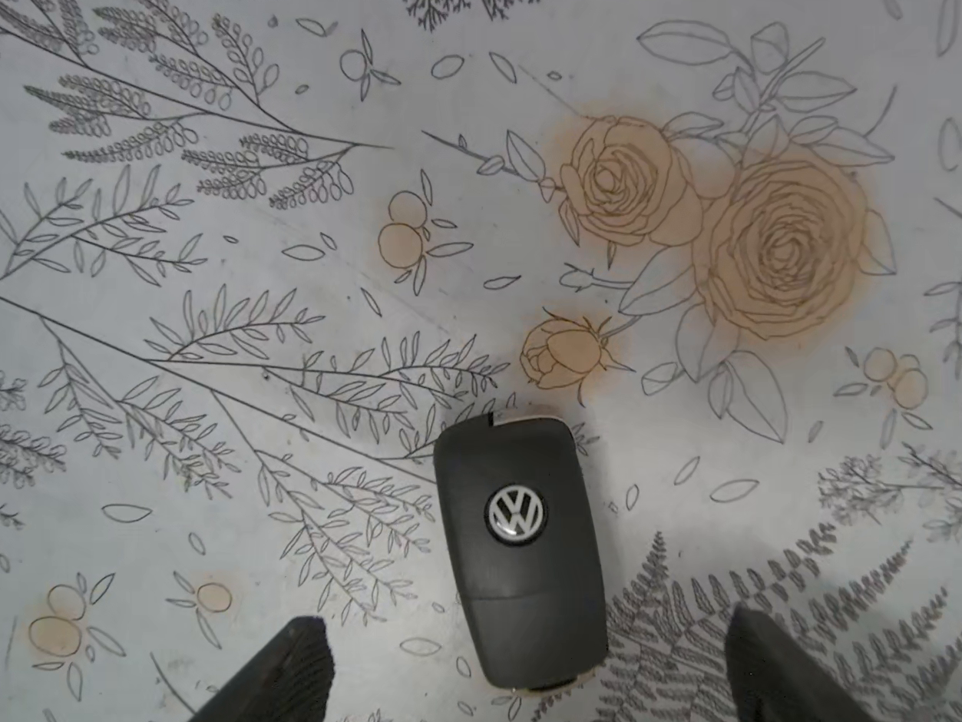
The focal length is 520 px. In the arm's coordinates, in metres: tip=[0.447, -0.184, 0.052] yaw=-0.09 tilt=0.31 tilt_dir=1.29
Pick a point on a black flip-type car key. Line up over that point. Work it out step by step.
Black flip-type car key: pixel (513, 494)
Where the gripper would land: (513, 567)
Offset right in the picture ≈ 0.000 m
Offset up in the picture ≈ 0.016 m
Picture right, in the arm's axes = (cos(yaw), sin(yaw)) = (cos(-0.09), sin(-0.09)) = (0.996, -0.090)
Picture up, in the arm's axes = (-sin(yaw), cos(yaw)) = (0.090, 0.996)
Move = offset right · picture right + offset up · picture up = 0.000 · (0.996, -0.090) + 0.016 · (0.090, 0.996) = (0.001, 0.016) m
New position = tip + move = (0.447, -0.184) + (0.001, 0.016) = (0.448, -0.168) m
Length of the move = √(0.001² + 0.016²) = 0.016 m
Lined up already (within 0.02 m)? 0.016 < 0.02, so yes
